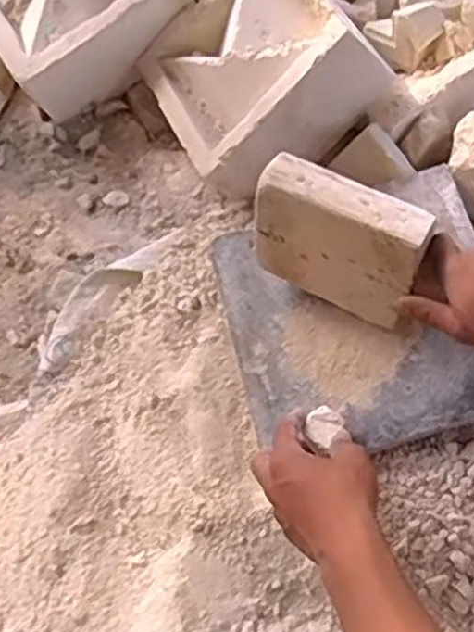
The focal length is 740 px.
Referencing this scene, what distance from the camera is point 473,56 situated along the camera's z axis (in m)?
0.72

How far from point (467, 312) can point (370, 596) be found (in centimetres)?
23.4

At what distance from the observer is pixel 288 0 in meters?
0.75

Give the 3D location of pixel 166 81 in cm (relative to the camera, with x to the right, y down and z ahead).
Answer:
(-6.8, -24.7, 81.9)

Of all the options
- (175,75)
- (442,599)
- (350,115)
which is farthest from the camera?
(175,75)

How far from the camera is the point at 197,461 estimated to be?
0.64 meters

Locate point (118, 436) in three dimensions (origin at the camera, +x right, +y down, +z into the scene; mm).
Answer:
(-103, 112, 700)

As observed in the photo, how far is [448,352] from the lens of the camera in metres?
0.63

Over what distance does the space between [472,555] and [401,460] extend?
101 millimetres

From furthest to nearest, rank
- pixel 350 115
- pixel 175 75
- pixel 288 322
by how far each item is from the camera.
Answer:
pixel 175 75
pixel 350 115
pixel 288 322

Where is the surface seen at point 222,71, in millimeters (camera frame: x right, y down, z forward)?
(-9, -247, 776)

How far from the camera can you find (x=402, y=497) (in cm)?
61.0

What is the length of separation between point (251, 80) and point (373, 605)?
536 mm

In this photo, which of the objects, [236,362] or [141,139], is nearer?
[236,362]

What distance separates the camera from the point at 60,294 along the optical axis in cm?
77.9

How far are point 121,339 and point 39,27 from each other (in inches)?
13.75

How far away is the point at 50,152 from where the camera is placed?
2.881 feet

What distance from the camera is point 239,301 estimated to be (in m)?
0.70

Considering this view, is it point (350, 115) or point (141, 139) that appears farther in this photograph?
point (141, 139)

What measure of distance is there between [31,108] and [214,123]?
0.713ft

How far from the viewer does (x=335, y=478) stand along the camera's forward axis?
0.51 m

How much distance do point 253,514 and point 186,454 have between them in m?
0.08

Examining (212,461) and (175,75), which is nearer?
(212,461)
